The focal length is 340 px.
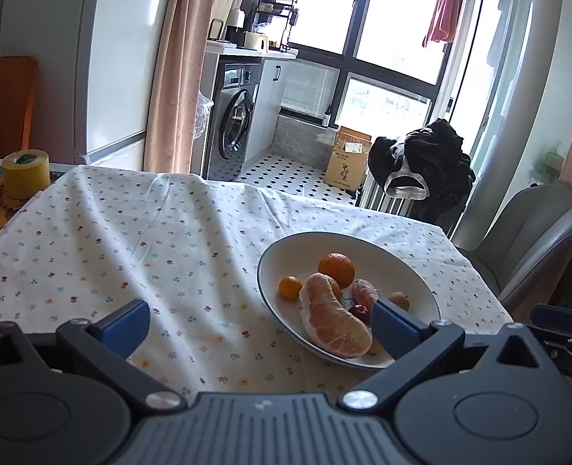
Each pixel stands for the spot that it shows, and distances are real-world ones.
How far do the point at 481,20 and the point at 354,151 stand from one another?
1.418 m

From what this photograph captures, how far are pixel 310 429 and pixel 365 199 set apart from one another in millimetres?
1417

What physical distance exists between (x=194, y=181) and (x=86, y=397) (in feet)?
1.679

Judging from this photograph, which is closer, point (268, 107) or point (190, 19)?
point (190, 19)

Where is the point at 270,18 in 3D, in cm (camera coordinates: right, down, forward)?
(-10.1, -181.2, 243.4)

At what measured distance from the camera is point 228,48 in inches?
57.45

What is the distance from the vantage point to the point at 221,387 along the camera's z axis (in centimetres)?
25.3

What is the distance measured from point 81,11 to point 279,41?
2.071 m

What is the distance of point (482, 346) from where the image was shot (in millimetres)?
81

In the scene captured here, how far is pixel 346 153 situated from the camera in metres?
2.514

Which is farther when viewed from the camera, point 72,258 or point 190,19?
point 190,19

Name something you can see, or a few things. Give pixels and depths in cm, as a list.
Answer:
- bowl (414, 277): 39.4 cm

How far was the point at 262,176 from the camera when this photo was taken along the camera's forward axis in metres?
2.494

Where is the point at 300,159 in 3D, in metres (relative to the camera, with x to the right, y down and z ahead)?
(0.136, -0.651, 2.946)

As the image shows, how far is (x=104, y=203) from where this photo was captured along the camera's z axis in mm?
425

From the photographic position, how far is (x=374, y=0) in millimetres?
2201

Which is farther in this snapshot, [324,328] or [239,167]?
[239,167]

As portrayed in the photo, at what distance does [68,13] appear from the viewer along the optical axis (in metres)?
0.655
